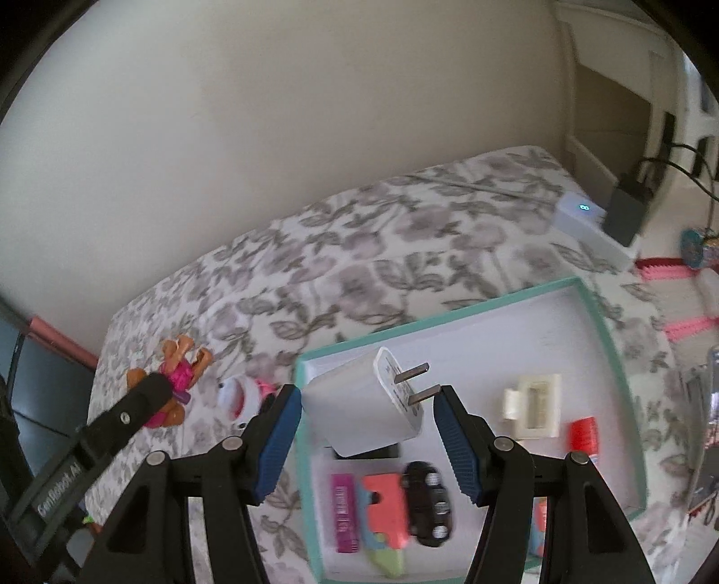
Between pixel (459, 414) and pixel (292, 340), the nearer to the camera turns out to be pixel (459, 414).
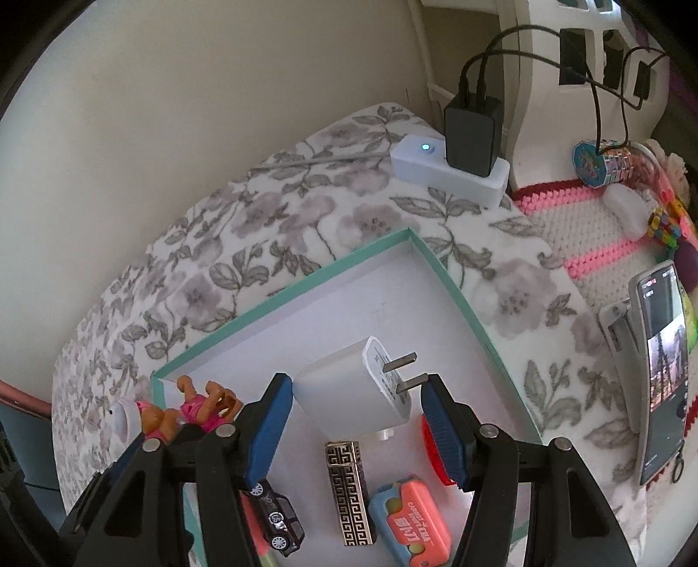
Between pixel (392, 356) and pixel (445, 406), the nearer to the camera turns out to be pixel (445, 406).
